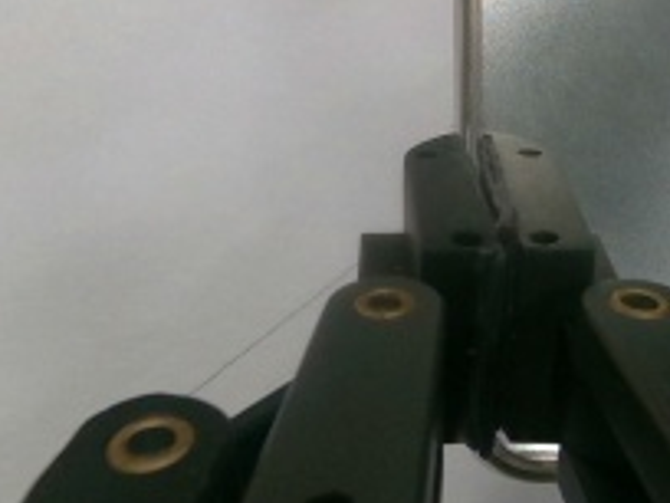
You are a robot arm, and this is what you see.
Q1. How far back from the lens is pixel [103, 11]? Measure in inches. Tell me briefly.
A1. Roughly 11.3 inches from the viewpoint.

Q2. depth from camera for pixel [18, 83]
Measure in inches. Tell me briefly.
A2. Around 10.3 inches.

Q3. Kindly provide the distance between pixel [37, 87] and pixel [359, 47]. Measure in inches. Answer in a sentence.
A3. The distance is about 4.6 inches.

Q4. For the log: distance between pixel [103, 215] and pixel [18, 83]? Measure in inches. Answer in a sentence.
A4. I'd say 2.6 inches.

